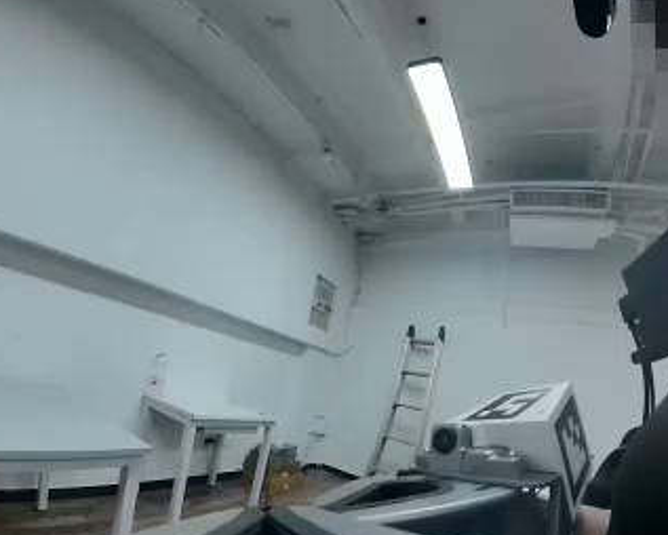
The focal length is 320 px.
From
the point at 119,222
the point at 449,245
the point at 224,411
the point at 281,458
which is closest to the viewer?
the point at 119,222

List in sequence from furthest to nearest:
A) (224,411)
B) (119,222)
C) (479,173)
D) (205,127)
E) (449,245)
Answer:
(449,245)
(479,173)
(205,127)
(224,411)
(119,222)

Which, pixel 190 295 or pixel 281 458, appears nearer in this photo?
pixel 190 295

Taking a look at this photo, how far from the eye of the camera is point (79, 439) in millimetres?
641

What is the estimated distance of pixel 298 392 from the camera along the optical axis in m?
3.08

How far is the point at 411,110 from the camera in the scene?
255.6cm

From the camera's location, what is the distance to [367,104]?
8.385 feet

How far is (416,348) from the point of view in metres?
3.41

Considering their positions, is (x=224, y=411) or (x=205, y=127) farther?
(x=205, y=127)

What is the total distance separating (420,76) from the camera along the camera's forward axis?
177.3 cm

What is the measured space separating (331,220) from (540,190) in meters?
2.01

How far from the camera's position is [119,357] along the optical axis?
1568 mm

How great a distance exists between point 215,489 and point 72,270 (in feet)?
6.41

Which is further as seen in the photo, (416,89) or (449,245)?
(449,245)

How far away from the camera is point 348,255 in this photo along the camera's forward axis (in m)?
3.89

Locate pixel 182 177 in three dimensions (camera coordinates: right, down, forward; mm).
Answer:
(-947, -620, 1957)

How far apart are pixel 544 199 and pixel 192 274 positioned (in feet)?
9.67

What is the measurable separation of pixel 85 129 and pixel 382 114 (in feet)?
6.91

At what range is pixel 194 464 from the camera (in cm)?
198.0

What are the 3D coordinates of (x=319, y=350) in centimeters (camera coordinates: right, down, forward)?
(-14.7, 89.0, 336.8)

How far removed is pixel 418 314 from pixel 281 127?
234.8 centimetres

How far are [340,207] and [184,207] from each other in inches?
77.50

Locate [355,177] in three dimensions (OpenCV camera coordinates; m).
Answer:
(0.206, -0.849, 3.131)
